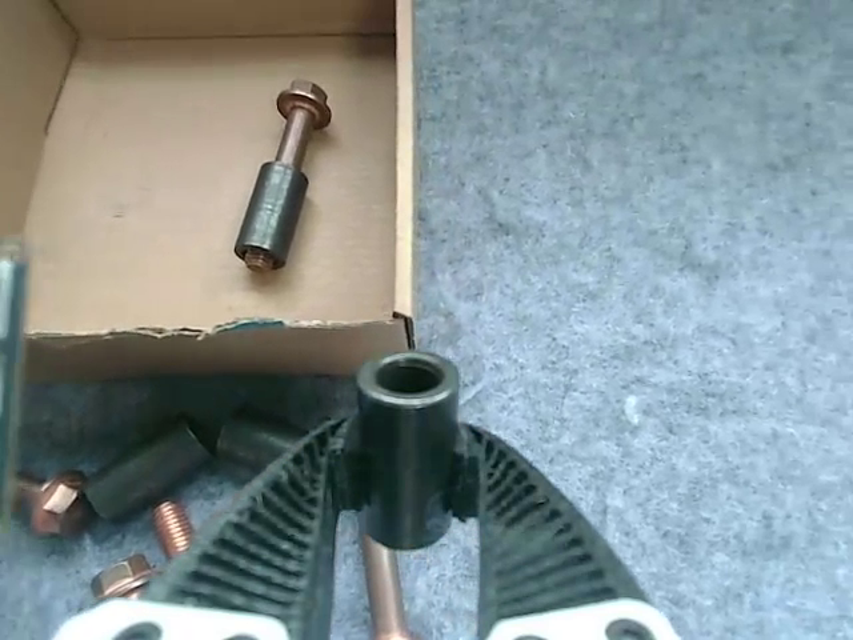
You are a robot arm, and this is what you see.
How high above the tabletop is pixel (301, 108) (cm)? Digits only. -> 1.6
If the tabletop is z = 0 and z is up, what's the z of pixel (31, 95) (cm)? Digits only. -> 1.6
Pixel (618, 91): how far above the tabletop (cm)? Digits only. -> 0.0
